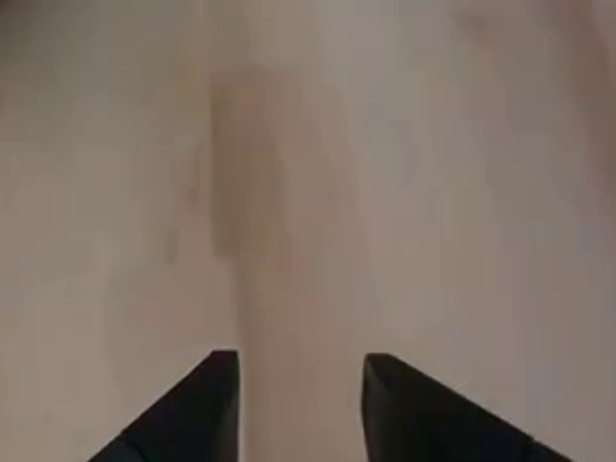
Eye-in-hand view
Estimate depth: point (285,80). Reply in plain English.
About 26.5 cm from the camera.

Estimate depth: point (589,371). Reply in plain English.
About 21.3 cm from the camera.

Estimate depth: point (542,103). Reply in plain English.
About 25.1 cm from the camera.

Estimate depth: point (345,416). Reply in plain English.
About 21.4 cm from the camera.

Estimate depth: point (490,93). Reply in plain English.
About 25.5 cm from the camera.

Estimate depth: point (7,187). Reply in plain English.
About 25.8 cm from the camera.

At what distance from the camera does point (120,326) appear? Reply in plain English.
Around 23.2 cm.

